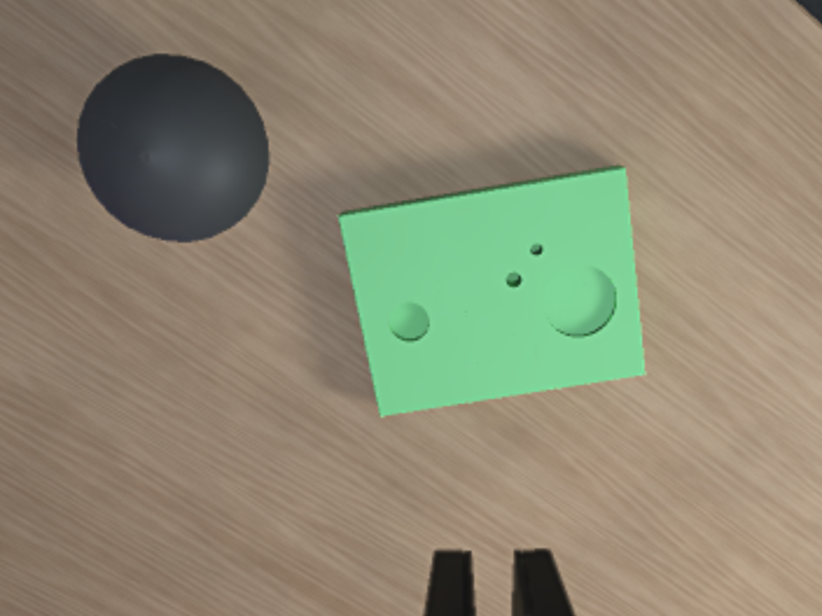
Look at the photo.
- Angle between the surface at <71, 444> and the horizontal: 0°
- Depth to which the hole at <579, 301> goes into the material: 0.4 centimeters
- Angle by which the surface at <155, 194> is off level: 23°
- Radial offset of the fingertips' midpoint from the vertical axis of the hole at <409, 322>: 2.4 centimeters
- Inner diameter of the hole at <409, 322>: 1.7 centimeters
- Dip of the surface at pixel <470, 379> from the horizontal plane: 0°
